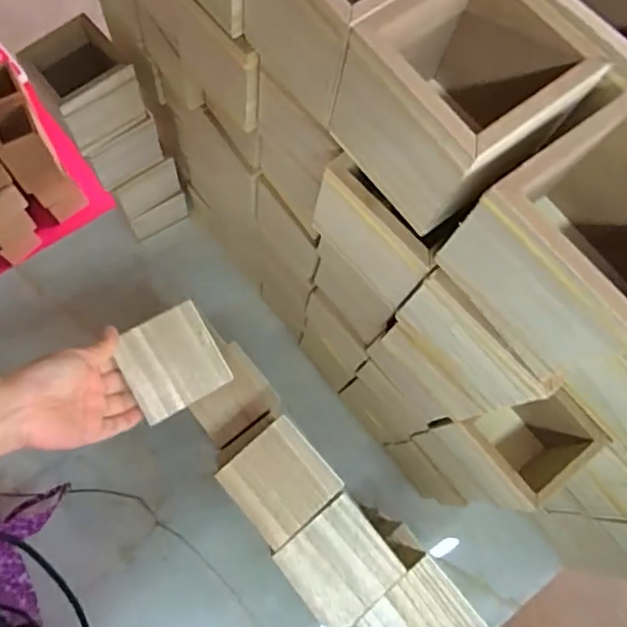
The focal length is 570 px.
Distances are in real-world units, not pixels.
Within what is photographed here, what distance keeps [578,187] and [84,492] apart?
0.763 m

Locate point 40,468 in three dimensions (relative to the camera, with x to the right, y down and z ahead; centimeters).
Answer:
(-40.6, 22.8, 82.6)

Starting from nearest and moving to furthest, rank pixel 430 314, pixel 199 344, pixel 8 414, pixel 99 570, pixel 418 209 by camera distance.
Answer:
pixel 418 209 → pixel 430 314 → pixel 8 414 → pixel 199 344 → pixel 99 570

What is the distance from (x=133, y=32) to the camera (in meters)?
0.575

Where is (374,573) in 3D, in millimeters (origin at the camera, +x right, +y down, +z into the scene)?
(53, 241, 562)

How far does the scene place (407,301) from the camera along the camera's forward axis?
388 millimetres

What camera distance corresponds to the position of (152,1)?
472mm

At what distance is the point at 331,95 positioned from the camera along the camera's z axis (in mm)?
332

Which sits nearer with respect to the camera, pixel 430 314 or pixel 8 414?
pixel 430 314

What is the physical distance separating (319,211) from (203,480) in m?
0.549

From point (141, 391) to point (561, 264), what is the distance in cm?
40.3

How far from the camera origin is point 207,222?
0.938 metres

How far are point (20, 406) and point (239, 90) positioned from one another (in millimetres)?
298

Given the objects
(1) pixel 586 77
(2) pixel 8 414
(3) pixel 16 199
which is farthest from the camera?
(3) pixel 16 199

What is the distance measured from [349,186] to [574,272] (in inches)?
5.87

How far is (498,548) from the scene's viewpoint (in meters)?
0.863

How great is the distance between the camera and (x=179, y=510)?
82.7 cm

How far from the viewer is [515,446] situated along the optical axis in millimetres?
608

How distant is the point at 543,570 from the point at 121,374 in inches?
25.54

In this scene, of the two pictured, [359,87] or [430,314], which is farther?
[430,314]

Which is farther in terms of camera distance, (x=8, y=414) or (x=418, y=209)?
(x=8, y=414)

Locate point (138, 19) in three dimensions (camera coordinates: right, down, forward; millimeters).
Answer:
(-173, -291, 536)

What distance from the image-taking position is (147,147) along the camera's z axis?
0.717 metres
